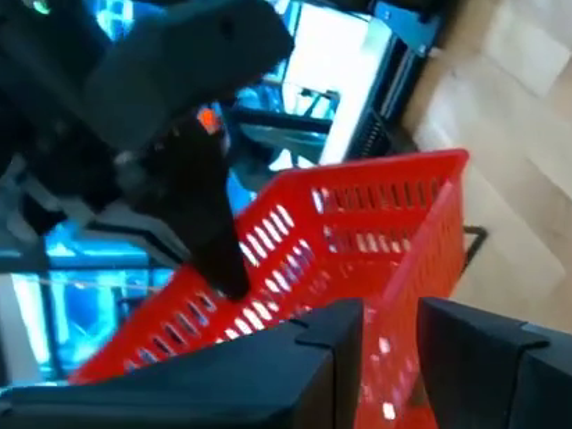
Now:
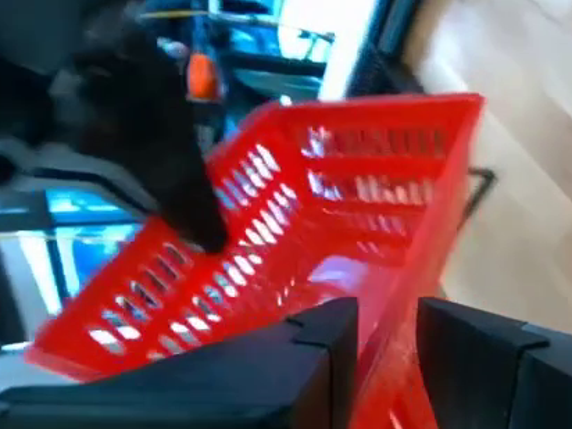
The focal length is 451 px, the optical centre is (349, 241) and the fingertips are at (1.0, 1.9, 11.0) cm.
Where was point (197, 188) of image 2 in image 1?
[226, 241]
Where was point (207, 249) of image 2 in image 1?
[230, 296]
